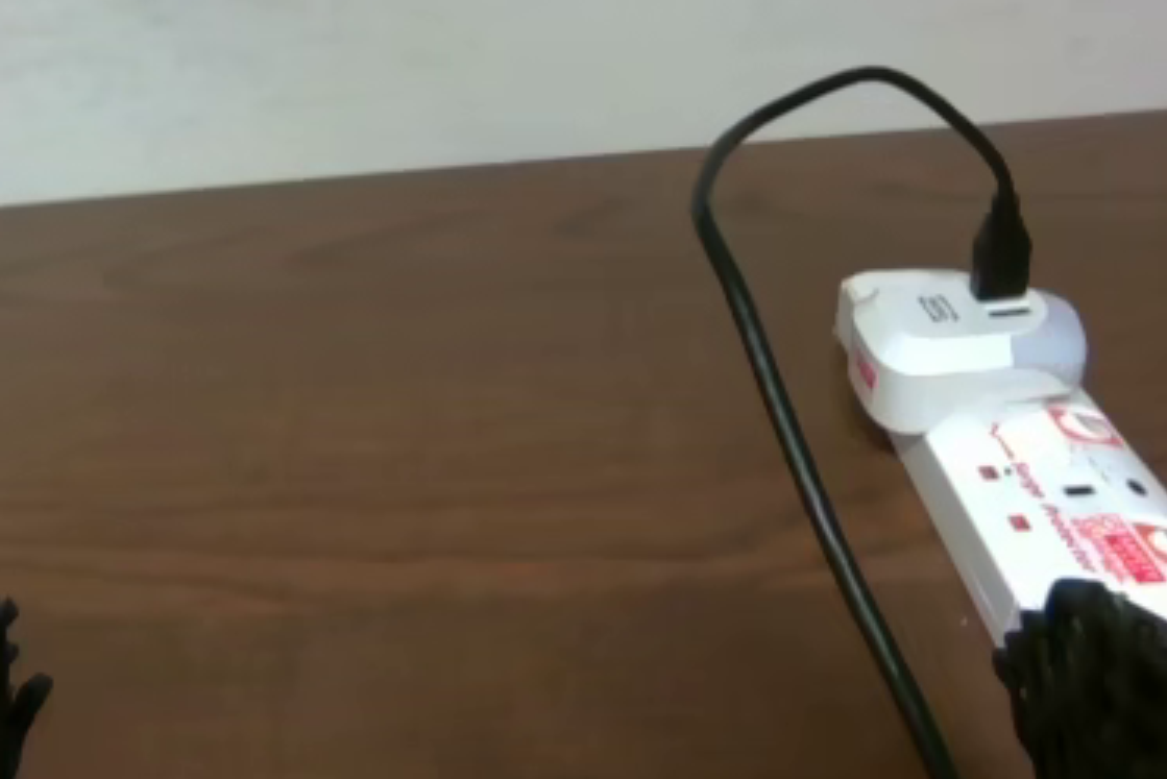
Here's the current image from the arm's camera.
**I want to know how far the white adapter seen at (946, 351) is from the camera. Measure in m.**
0.326 m

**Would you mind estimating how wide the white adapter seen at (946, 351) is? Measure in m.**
0.047 m

